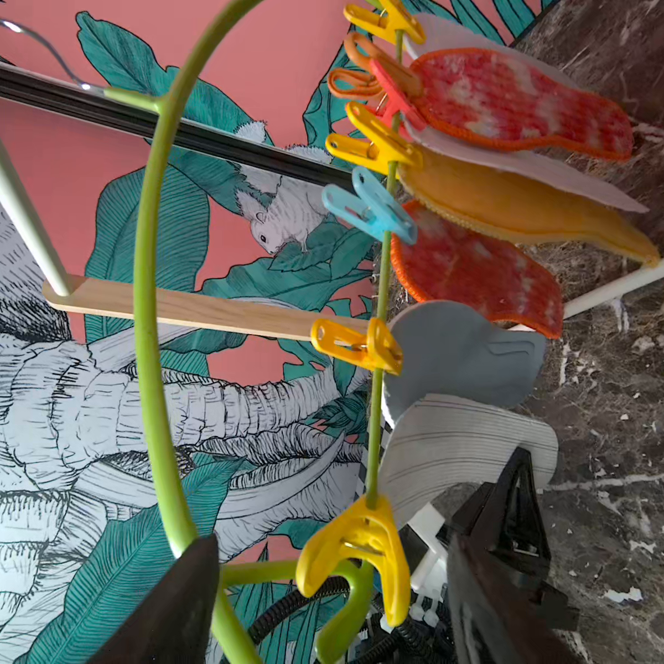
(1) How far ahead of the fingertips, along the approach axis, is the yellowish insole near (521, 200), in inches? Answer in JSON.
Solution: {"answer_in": 7.1}
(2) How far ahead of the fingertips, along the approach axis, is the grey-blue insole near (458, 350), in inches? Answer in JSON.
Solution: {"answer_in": 6.0}
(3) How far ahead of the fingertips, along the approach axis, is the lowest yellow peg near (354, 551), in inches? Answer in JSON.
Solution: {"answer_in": 1.2}
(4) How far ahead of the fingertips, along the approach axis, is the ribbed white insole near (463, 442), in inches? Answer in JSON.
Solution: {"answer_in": 5.6}
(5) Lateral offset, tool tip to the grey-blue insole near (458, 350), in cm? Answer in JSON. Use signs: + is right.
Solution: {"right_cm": 8.3}
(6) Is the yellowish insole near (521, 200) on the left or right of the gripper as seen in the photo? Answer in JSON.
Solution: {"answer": "right"}
